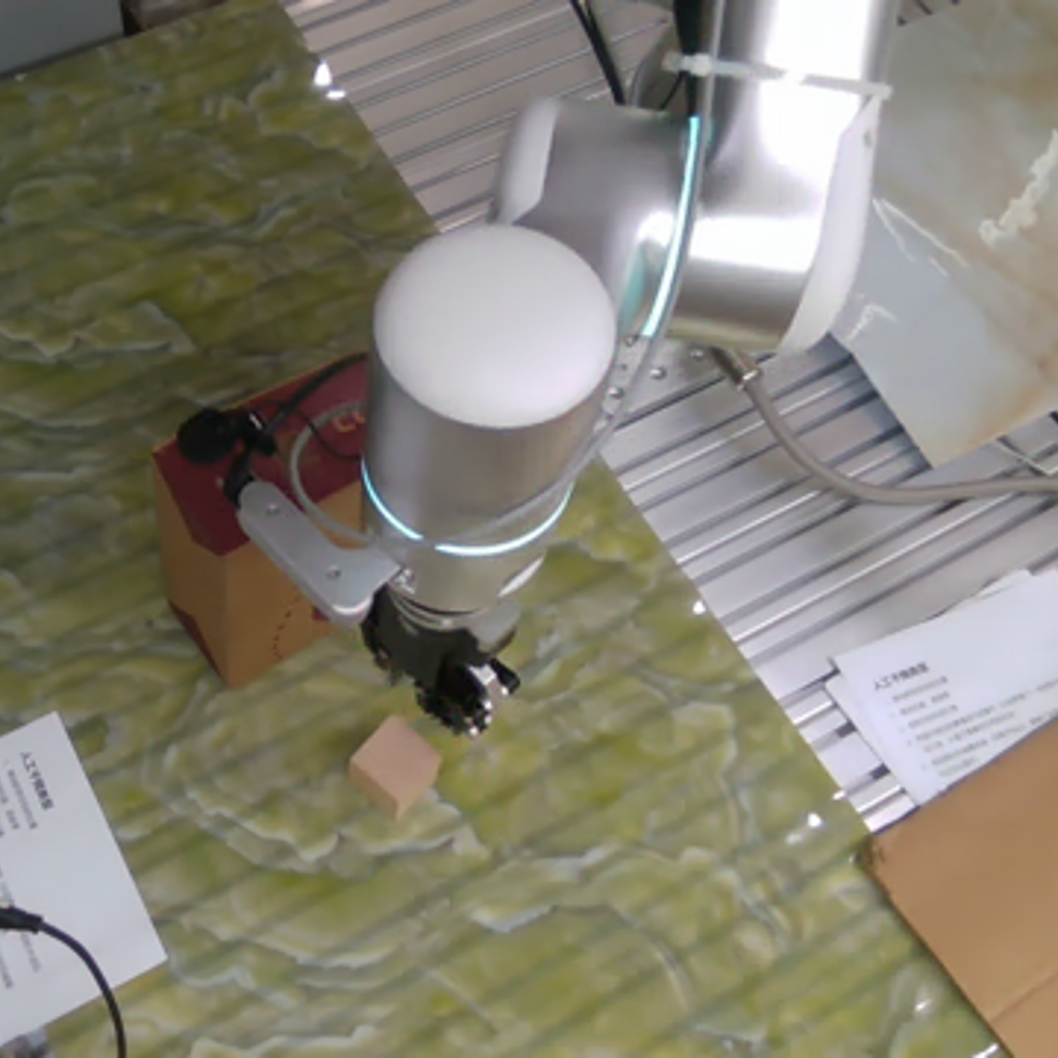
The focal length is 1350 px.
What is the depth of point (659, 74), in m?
1.007
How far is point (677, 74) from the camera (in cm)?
98.9
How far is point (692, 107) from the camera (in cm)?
99.5
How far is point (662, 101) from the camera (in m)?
1.010
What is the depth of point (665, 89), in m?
1.003
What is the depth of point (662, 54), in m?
1.010
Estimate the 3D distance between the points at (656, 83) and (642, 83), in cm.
2.1
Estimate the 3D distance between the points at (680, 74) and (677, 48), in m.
0.021
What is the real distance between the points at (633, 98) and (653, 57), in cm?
3.4
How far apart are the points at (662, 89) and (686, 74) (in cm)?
2.7
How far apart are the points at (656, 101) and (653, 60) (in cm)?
3.3
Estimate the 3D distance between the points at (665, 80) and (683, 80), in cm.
1.8
